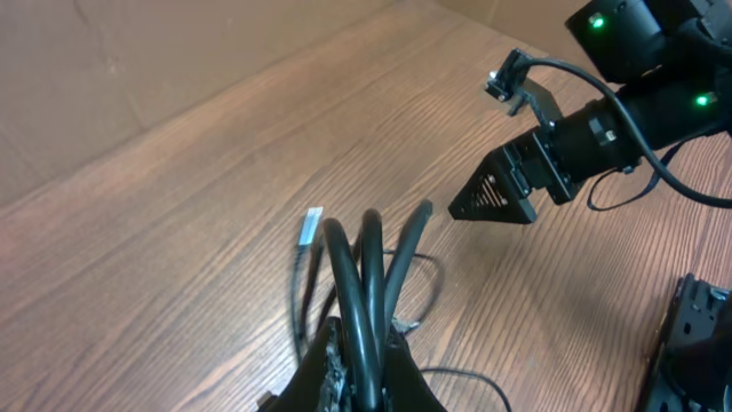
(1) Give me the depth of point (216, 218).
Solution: 19.9 inches
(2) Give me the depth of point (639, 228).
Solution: 21.7 inches
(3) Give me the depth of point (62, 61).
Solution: 18.0 inches
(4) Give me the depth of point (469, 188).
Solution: 13.4 inches
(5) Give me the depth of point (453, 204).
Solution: 14.1 inches
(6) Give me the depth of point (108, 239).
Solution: 18.6 inches
